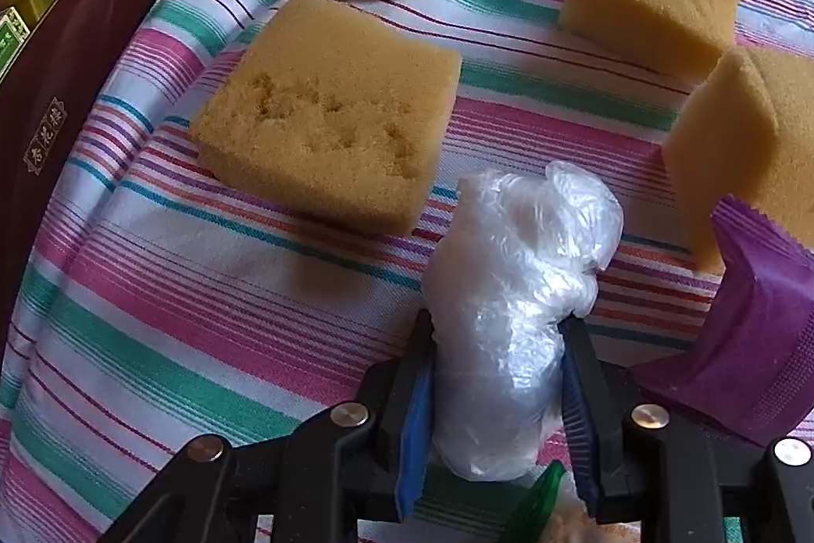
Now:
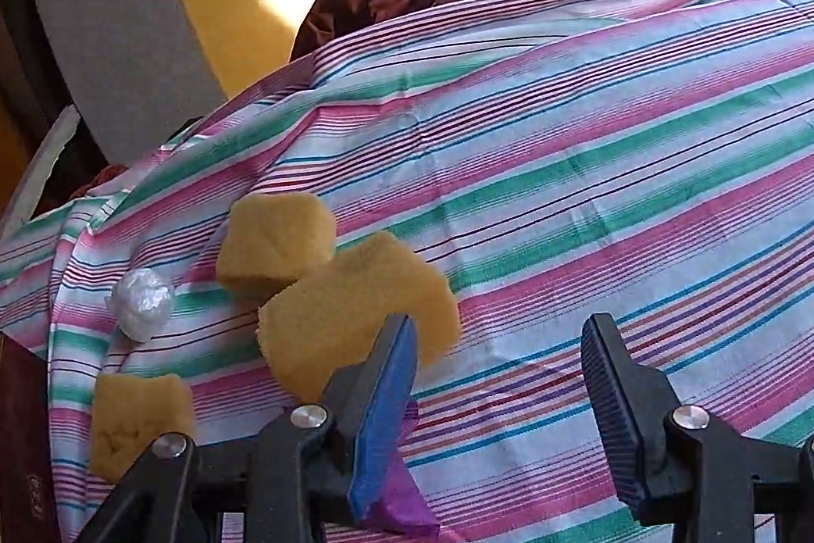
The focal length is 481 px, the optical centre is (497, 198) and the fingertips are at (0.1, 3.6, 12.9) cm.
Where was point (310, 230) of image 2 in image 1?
[734, 11]
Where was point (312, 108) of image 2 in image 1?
out of view
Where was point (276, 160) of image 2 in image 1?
out of view
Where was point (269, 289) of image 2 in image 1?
[649, 42]
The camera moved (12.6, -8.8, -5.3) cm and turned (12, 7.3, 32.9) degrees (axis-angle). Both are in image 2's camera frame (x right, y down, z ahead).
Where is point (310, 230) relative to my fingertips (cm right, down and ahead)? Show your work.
In image 1: (734, 11)
Lens distortion: too large to triangulate
Estimated depth ~ 24.0 cm
Right of the camera ~ -9.9 cm
Down from the camera ~ 1.7 cm
Offset = (right, down, depth) - fingertips = (-9.9, 1.7, 24.0) - (0.1, 3.6, 12.9) = (-10.0, -1.9, 11.1) cm
Between the fingers? no
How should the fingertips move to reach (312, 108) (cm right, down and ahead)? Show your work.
In image 1: out of view, so can't triangulate
Estimated depth ~ 31.2 cm
Right of the camera ~ -12.9 cm
Down from the camera ~ -6.2 cm
Offset = (right, down, depth) - fingertips = (-12.9, -6.2, 31.2) - (0.1, 3.6, 12.9) = (-13.0, -9.8, 18.3) cm
Between the fingers? no
